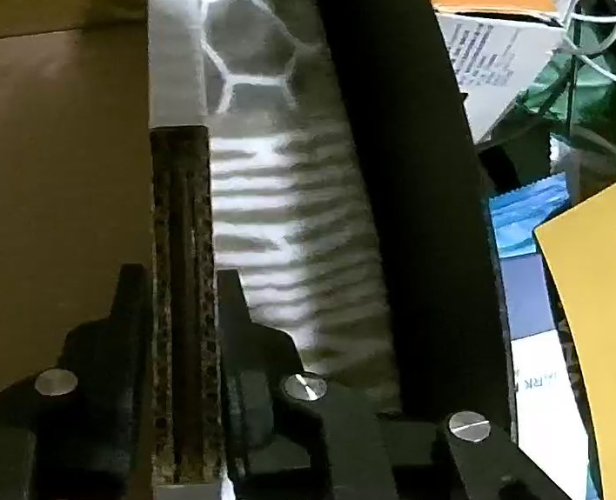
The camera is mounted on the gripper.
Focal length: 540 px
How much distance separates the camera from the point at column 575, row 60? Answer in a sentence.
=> The image puts the point at column 575, row 60 at a depth of 18.1 cm.
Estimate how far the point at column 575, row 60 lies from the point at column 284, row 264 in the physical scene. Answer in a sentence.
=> The distance of the point at column 284, row 264 from the point at column 575, row 60 is about 13.9 cm.
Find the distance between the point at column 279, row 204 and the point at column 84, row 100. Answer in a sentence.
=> In the real scene, the point at column 279, row 204 and the point at column 84, row 100 are separated by 6.3 cm, point to point.
